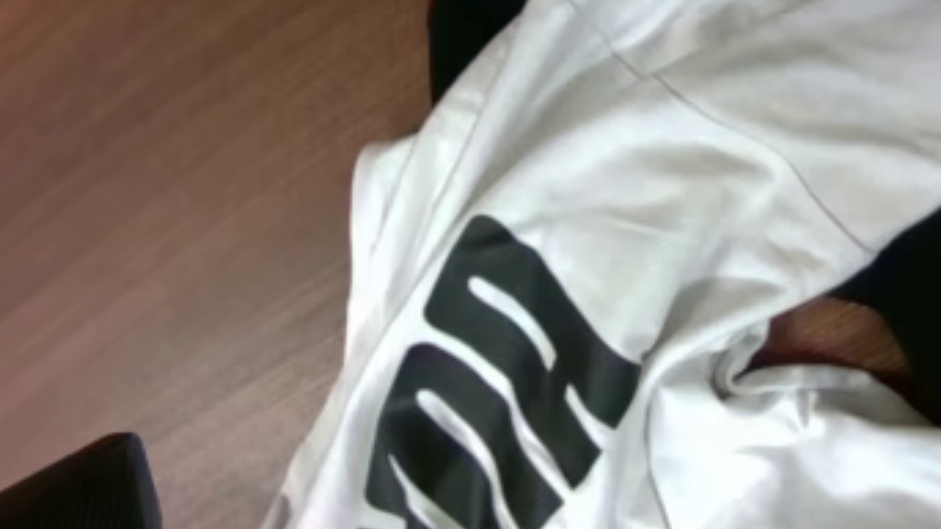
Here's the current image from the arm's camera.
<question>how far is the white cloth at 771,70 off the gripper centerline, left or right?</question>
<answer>right: 0.049 metres</answer>
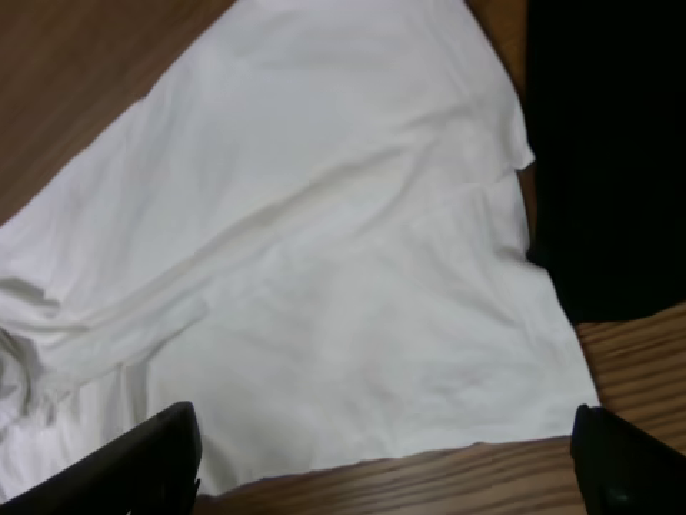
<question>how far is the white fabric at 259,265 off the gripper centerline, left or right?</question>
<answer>left: 0.099 metres</answer>
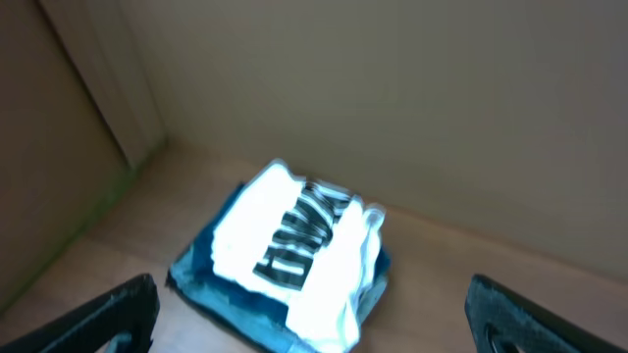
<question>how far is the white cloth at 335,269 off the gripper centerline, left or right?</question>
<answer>right: 0.027 metres</answer>
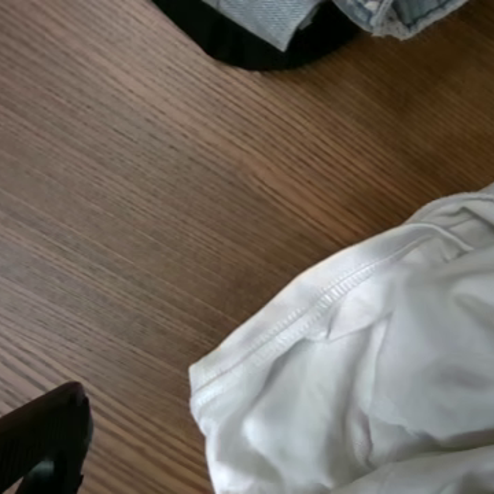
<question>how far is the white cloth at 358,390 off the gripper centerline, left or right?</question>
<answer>right: 0.022 metres</answer>
